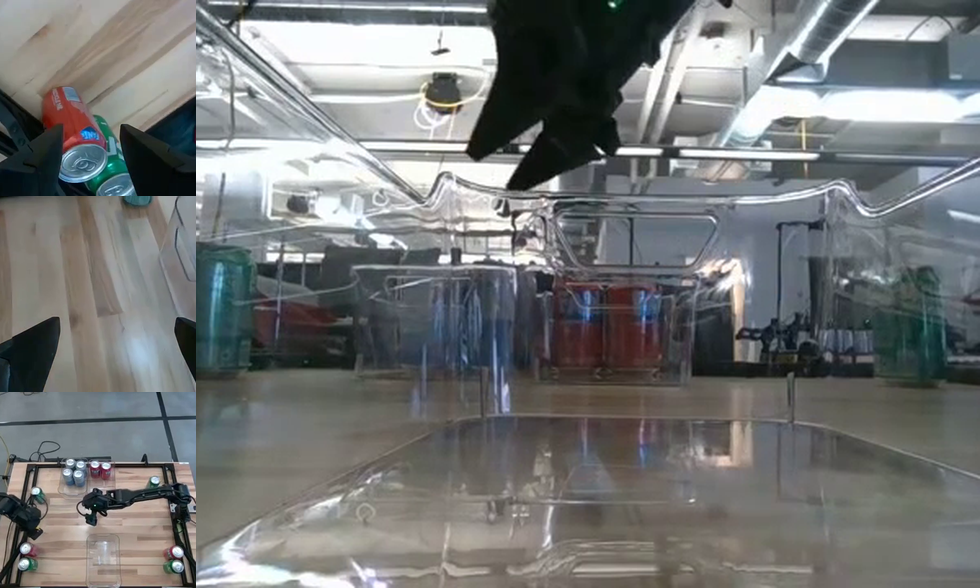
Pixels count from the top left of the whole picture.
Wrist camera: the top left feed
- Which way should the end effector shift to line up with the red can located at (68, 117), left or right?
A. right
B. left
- B
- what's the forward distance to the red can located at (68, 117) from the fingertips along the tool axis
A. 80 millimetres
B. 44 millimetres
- A
